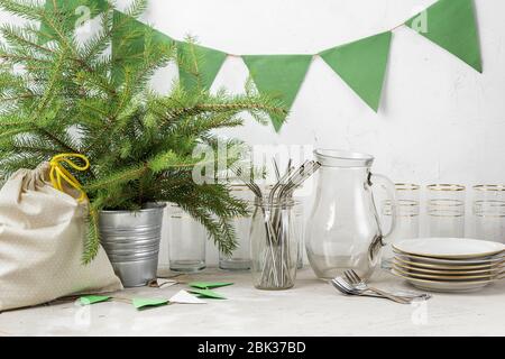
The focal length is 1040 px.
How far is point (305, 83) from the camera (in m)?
2.063
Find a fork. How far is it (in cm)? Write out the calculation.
Position in the image: (364, 293)
Edge pixels: (331, 283), (430, 297)
Span in the image = sqrt((430 - 331)^2 + (297 - 283)^2) = 100 px
Actual span: about 16.9 cm
Distance = focal length * actual span / span in the image = 1040 * 16.9 / 100 = 175.8 cm
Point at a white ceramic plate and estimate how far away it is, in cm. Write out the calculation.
Position in the image: (444, 284)
Edge pixels: (392, 273), (492, 282)
Span in the image = sqrt((492 - 392)^2 + (282 - 273)^2) = 100 px
Actual span: about 16.9 cm
Distance = focal length * actual span / span in the image = 1040 * 16.9 / 100 = 175.8 cm
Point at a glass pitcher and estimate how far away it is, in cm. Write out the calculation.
Position in the image: (347, 215)
Edge pixels: (341, 274), (350, 153)
Span in the image = sqrt((350 - 341)^2 + (274 - 153)^2) = 121 px
Actual span: about 21.5 cm
Distance = focal length * actual span / span in the image = 1040 * 21.5 / 121 = 184.8 cm
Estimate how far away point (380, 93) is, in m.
2.032
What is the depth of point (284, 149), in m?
2.072
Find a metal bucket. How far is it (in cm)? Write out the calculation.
Position in the image: (132, 242)
Edge pixels: (132, 211), (134, 286)
Span in the image = sqrt((134 - 132)^2 + (286 - 211)^2) = 75 px
Actual span: about 12.9 cm
Distance = focal length * actual span / span in the image = 1040 * 12.9 / 75 = 178.9 cm
